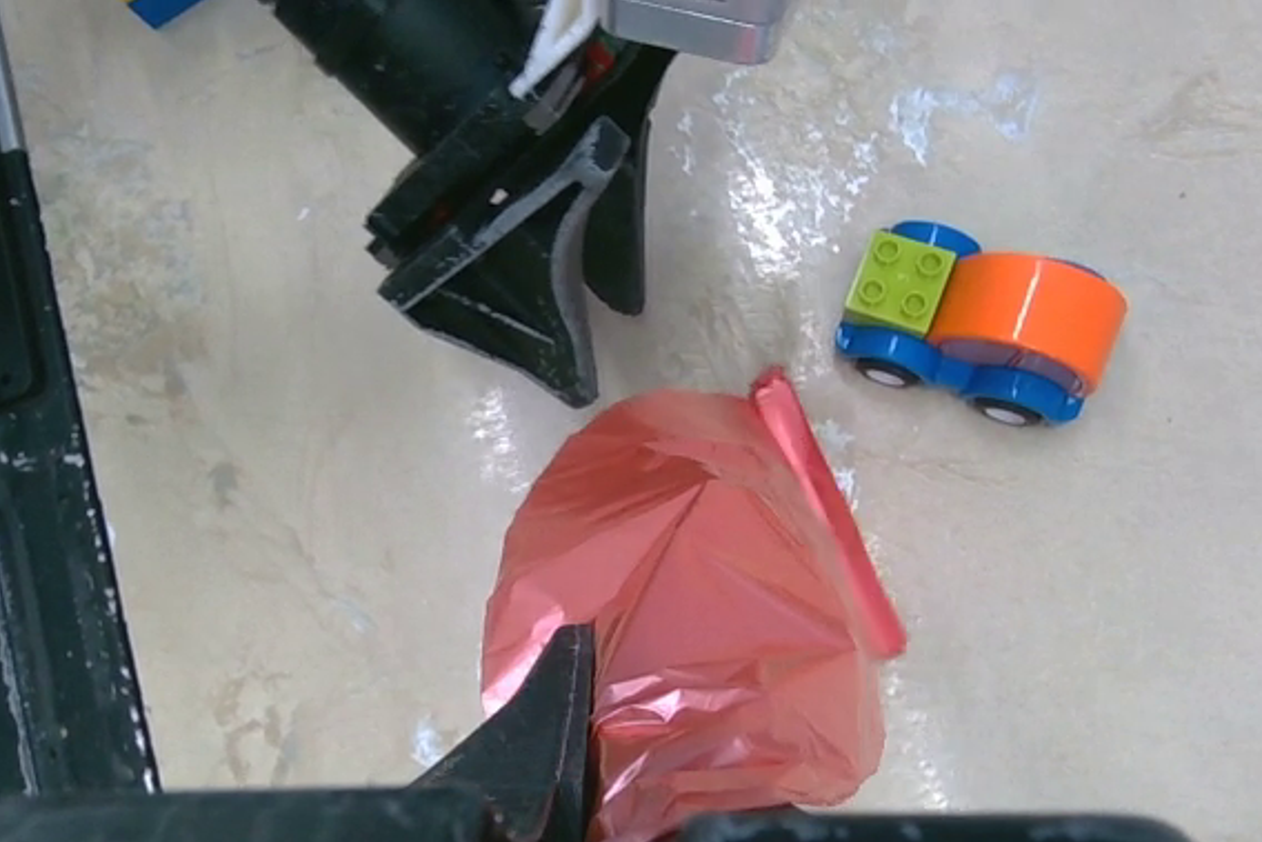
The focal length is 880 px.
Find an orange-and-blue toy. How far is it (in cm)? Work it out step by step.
Location: (1014, 332)
Endpoints: (855, 283), (1106, 365)
Apparent span = sqrt((1106 - 855)**2 + (365 - 283)**2) = 264 px
True span ~ 9.2 cm
Distance = focal length * true span / apparent span = 880 * 9.2 / 264 = 30.7 cm
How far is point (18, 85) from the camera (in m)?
0.457
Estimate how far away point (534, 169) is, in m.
0.242
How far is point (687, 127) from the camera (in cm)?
38.1
